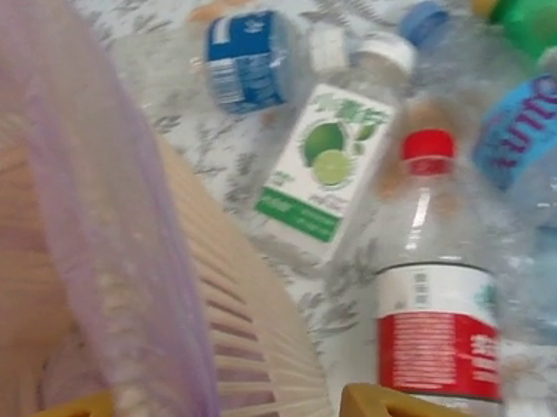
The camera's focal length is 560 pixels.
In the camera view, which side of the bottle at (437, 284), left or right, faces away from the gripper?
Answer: Right
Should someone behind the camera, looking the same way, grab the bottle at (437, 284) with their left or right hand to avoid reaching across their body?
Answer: Right
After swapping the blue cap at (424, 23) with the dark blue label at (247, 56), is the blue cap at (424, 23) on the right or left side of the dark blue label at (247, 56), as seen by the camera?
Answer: Left
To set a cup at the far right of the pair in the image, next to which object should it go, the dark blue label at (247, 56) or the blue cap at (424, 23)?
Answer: The blue cap
